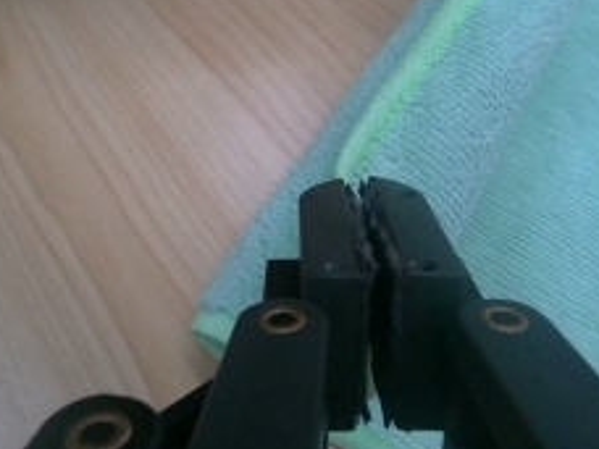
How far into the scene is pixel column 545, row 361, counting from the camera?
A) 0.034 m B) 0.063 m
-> B
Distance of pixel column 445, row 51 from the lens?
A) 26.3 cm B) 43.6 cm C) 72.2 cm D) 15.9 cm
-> D
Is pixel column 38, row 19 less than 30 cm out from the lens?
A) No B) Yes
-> B
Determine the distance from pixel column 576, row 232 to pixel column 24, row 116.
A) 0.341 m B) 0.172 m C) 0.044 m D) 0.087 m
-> B
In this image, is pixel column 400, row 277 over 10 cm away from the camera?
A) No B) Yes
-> A
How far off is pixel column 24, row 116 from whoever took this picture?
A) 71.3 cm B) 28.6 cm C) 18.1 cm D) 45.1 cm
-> C
